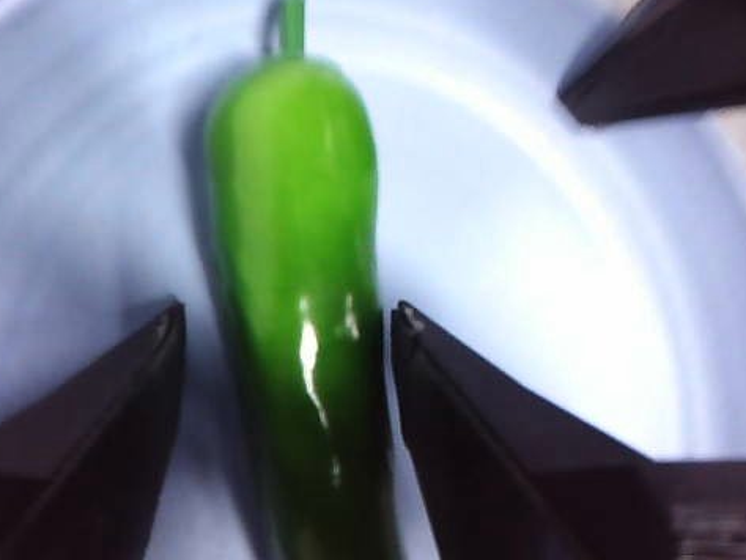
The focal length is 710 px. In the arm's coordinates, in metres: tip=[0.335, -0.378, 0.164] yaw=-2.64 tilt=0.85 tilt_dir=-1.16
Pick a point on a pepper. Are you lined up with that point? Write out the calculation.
Pepper: at (295, 214)
Spot straight below the gripper: (289, 327)
Gap right in the image ≈ -0.001 m
Gap up in the image ≈ 0.014 m
Image right, in the arm's axes = (cos(yaw), sin(yaw)) = (cos(-2.64), sin(-2.64)) = (-0.877, -0.481)
Image up, in the arm's axes = (-sin(yaw), cos(yaw)) = (0.481, -0.877)
Move = gap right × image right + gap up × image up = -0.001 × (-0.877, -0.481) + 0.014 × (0.481, -0.877) = (0.008, -0.012) m
Goal = tip + move = (0.335, -0.378) + (0.008, -0.012) = (0.343, -0.390) m
Distance to move = √(0.008² + (-0.012)²) = 0.014 m
Lined up (within 0.02 m)? 0.014 < 0.02, so yes
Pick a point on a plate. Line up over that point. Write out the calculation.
Plate: at (531, 247)
Spot straight below the gripper: (289, 327)
Gap right in the image ≈ 0.063 m
Gap up in the image ≈ 0.030 m
Image right, in the arm's axes = (cos(yaw), sin(yaw)) = (cos(-2.64), sin(-2.64)) = (-0.877, -0.481)
Image up, in the arm's axes = (-sin(yaw), cos(yaw)) = (0.481, -0.877)
Move = gap right × image right + gap up × image up = 0.063 × (-0.877, -0.481) + 0.030 × (0.481, -0.877) = (-0.041, -0.057) m
Goal = tip + move = (0.335, -0.378) + (-0.041, -0.057) = (0.294, -0.435) m
Distance to move = √((-0.041)² + (-0.057)²) = 0.070 m
Lined up before the move (within 0.02 m)? 0.070 ≥ 0.02, so no
